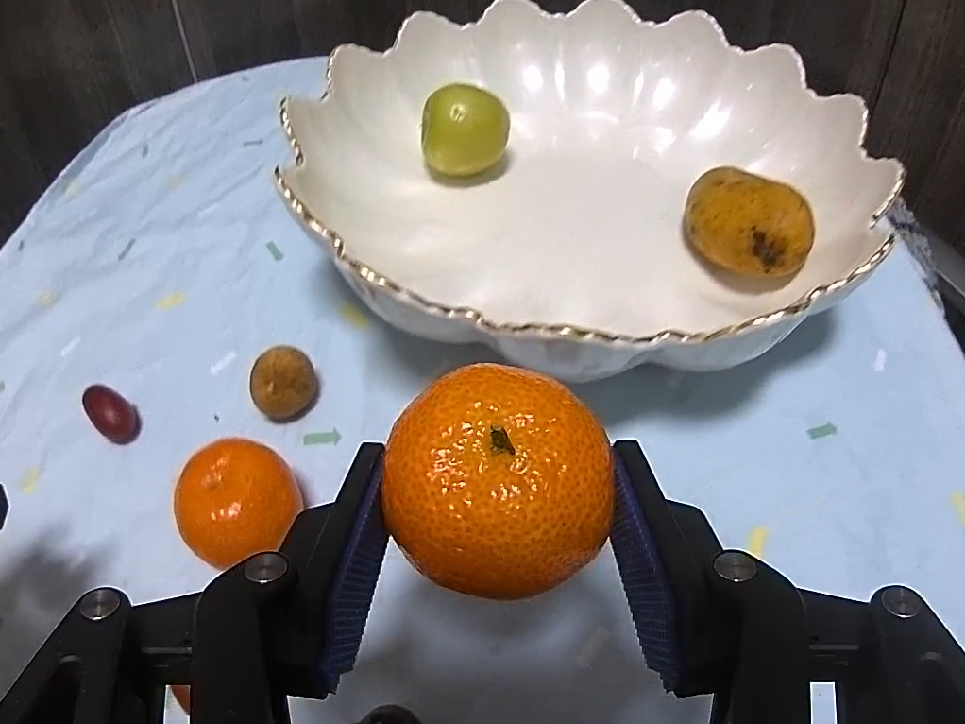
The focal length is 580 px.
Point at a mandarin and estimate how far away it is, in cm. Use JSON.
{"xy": [497, 480], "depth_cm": 9.3}
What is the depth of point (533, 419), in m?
0.101
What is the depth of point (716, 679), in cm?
6.0
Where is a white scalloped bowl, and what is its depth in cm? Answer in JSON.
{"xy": [395, 257], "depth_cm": 25.7}
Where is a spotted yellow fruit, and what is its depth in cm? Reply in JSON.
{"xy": [747, 219], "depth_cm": 22.2}
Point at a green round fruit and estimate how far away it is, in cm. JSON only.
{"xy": [465, 130], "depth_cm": 27.9}
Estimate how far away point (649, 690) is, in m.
0.143
